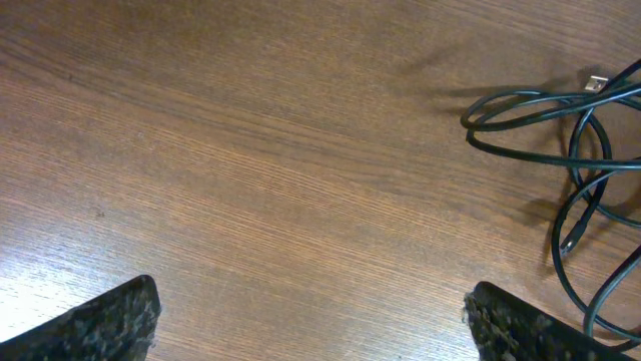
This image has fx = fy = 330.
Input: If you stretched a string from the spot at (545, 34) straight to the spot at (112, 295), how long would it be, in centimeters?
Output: 37 cm
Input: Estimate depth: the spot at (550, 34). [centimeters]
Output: 29 cm
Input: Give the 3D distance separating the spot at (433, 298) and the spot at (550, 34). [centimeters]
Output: 26 cm
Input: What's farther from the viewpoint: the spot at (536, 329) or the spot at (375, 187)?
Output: the spot at (375, 187)
